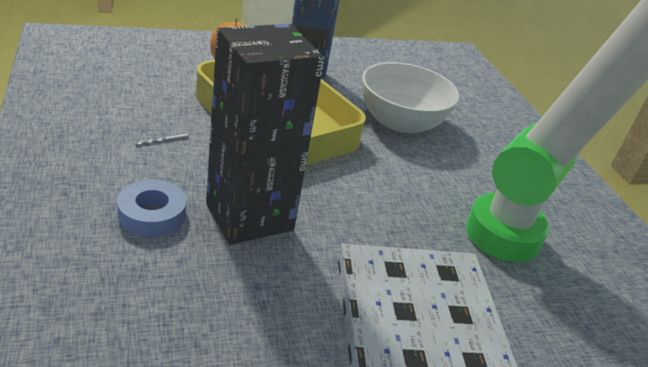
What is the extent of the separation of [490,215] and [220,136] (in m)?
0.29

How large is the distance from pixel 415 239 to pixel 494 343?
0.518 ft

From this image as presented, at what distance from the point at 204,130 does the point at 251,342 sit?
32.4 centimetres

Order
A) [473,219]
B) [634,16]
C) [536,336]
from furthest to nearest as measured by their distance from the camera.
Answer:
1. [473,219]
2. [536,336]
3. [634,16]

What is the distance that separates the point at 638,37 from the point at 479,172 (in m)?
0.31

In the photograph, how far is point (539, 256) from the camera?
0.67 metres

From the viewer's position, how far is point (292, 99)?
0.54 m

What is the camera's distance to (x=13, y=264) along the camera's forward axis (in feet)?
1.79

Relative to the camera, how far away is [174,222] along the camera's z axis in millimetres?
606

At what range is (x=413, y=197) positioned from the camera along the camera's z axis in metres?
0.72

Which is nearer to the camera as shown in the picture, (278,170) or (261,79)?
(261,79)

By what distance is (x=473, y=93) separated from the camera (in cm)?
96.3

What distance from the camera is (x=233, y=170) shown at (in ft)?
1.84

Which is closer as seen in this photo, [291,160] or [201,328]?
[201,328]

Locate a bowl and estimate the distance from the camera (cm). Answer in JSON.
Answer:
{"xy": [407, 93], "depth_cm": 88.5}

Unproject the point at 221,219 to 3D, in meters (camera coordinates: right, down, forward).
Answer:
(-0.100, 0.036, 0.615)

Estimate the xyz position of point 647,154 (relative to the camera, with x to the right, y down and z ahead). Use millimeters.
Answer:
(1239, -113, 2396)

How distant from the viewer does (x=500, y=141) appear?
33.81 inches

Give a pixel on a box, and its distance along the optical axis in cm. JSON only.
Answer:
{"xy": [260, 128], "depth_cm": 53.9}
